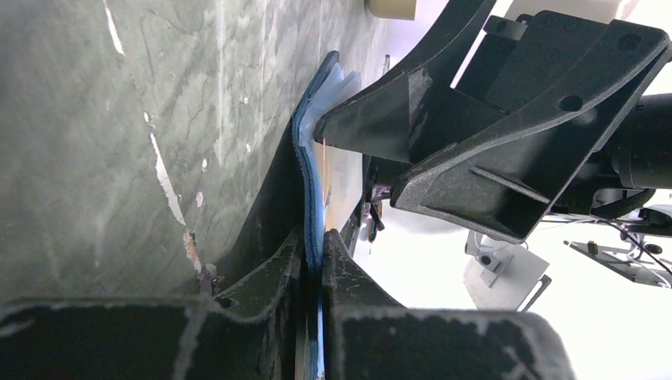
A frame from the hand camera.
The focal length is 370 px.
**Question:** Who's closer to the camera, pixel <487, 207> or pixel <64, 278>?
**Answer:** Pixel <64, 278> is nearer.

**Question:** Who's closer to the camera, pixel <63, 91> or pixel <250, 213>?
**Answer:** Pixel <63, 91> is nearer.

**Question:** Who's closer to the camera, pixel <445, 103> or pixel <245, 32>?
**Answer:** Pixel <245, 32> is nearer.

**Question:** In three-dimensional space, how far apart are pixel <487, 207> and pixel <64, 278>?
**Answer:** That's roughly 0.160 m.

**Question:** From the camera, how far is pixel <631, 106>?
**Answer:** Pixel <631, 106> sits about 0.155 m away.

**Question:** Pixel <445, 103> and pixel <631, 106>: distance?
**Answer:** That's roughly 0.086 m.

